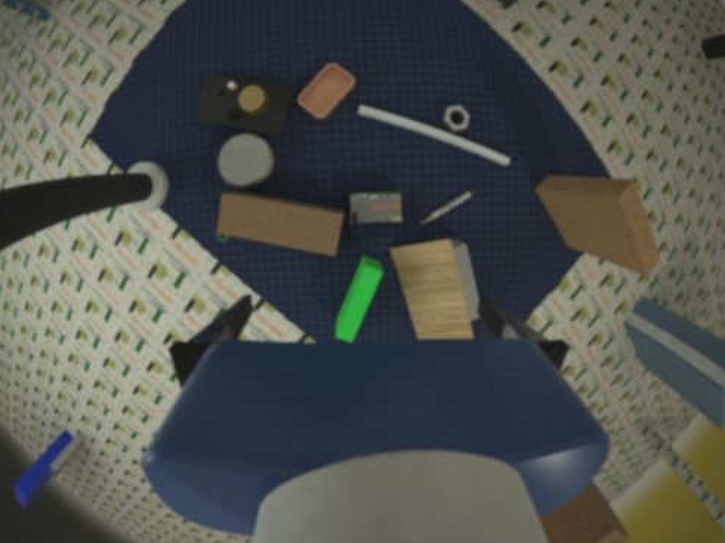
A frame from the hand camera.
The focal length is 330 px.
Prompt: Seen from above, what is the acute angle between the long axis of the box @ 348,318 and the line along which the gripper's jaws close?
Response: about 69°

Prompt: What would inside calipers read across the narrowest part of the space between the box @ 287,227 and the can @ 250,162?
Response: about 10mm

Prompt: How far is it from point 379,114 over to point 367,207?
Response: about 148mm

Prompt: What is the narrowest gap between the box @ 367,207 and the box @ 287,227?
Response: about 10mm

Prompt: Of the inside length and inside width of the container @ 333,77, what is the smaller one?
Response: about 44mm

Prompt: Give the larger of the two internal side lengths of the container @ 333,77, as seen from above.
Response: about 77mm

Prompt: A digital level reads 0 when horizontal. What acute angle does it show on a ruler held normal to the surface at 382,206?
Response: about 90°

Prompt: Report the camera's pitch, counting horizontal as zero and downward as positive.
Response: about 75°

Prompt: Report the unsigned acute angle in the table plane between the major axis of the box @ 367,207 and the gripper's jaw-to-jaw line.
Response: about 3°

